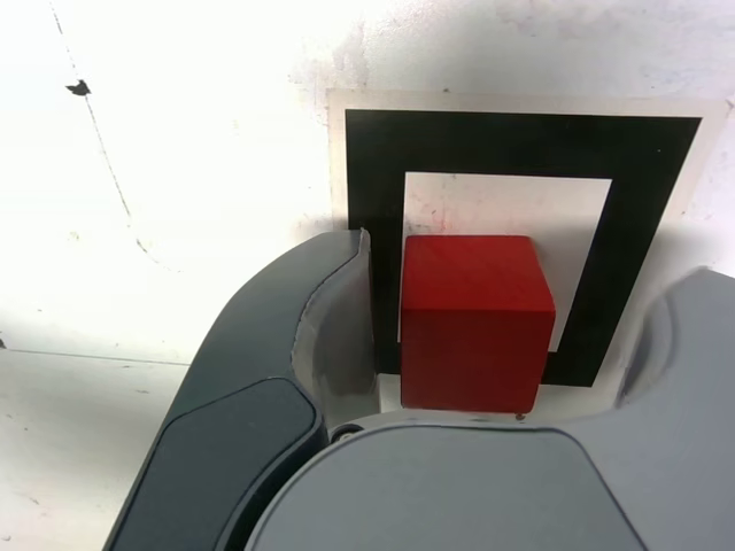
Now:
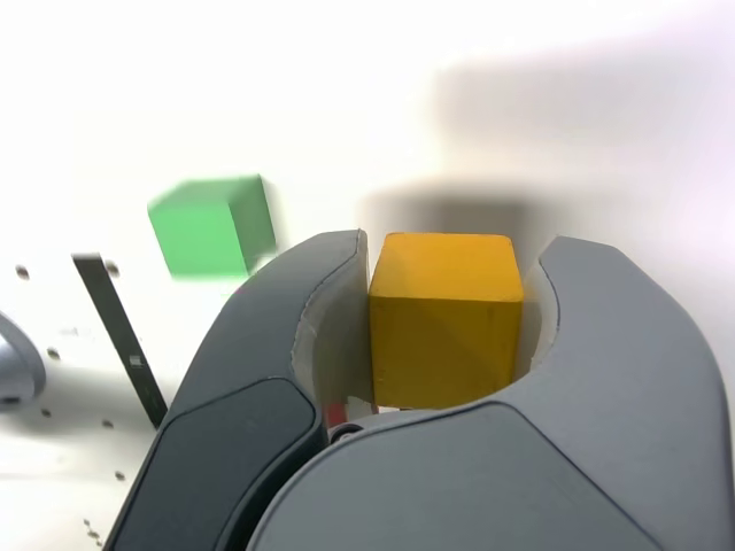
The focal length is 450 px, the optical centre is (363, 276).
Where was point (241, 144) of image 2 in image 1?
out of view
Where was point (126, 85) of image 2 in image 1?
out of view
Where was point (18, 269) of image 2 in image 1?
out of view
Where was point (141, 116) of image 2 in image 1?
out of view
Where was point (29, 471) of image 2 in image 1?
out of view
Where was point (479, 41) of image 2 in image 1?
out of view
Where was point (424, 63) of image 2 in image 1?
out of view
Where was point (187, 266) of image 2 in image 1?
out of view
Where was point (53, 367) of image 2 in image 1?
out of view
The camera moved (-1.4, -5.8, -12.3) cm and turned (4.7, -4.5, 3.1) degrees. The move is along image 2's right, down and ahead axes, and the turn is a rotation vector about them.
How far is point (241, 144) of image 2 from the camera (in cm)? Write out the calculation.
Match in image 1: out of view, so can't triangulate
Depth by eye ≈ 21.8 cm
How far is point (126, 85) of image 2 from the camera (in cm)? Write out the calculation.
Match in image 1: out of view, so can't triangulate
Depth by eye ≈ 21.2 cm
